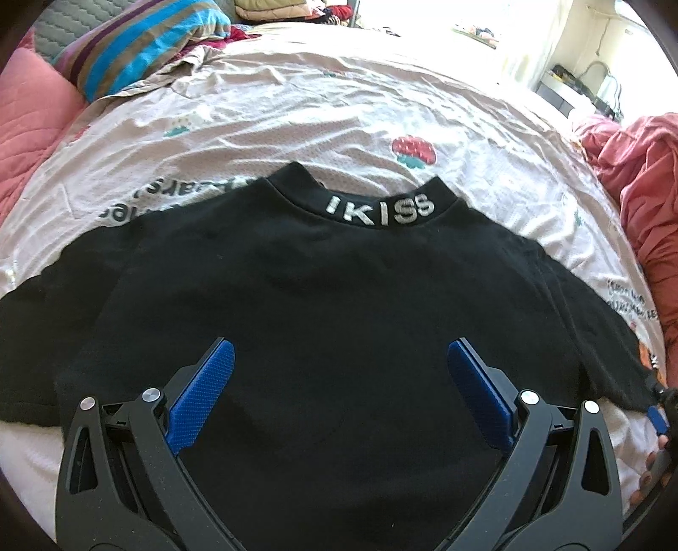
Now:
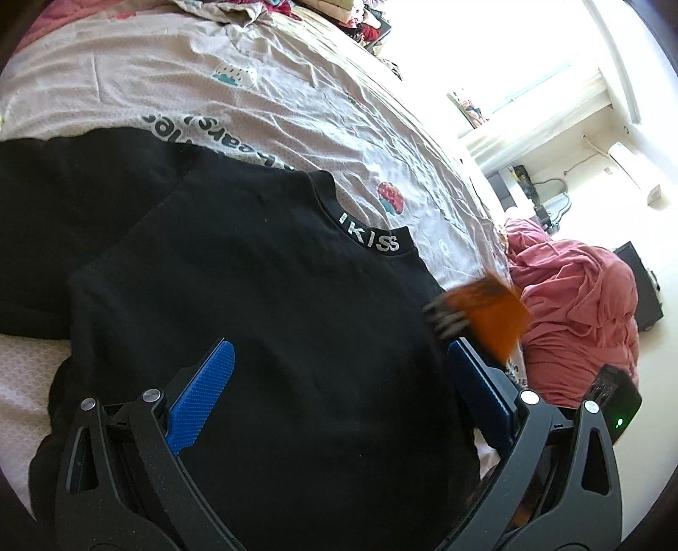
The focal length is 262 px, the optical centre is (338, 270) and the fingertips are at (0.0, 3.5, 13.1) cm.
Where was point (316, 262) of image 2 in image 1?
[296, 276]
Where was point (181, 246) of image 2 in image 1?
[136, 322]
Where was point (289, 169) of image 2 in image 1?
[251, 182]
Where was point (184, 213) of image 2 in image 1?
[136, 288]
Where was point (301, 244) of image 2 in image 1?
[271, 263]
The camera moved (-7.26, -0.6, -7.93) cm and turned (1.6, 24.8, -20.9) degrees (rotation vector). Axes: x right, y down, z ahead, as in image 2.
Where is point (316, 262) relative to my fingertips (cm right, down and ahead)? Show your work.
Same point in image 1: (296, 276)
Lens distortion: small
With the camera's turn undone = (296, 276) rotated by (-1.6, -24.8, 20.9) degrees = (164, 243)
Disparity in x = 164 - 316 = -152 px
Pixels from centre = 164 - 338 = -174 px
Depth = (focal length * move right - pixels from centre * move ahead) / disparity = (262 * (-7.26) - (-174) * (-7.93)) / (-152) = (-1902.12 - 1379.82) / (-152) = -3281.94 / (-152) = 21.6 cm
Right of the camera = (x - centre x) * depth / focal length = (316 - 338) * 21.6 / 262 = -1.8 cm
Down from the camera = (y - centre y) * depth / focal length = (262 - 270) * 21.6 / 262 = -0.7 cm
Offset = (right, down, depth) - fingertips = (-1.8, -0.7, 21.6) - (0.0, 3.5, 13.1) = (-1.8, -4.2, 8.5) cm
If I closed now, would that point be between the fingertips? no
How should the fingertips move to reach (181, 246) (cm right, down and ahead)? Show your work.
Same point in image 1: (136, 322)
Lens distortion: too large to triangulate
Depth by eye: about 13.7 cm
Right of the camera: about -9.5 cm
Down from the camera: about -1.4 cm
Offset = (right, down, depth) - fingertips = (-9.5, -1.4, 13.7) - (0.0, 3.5, 13.1) = (-9.5, -4.9, 0.6) cm
If I closed now, would that point be between the fingertips? no
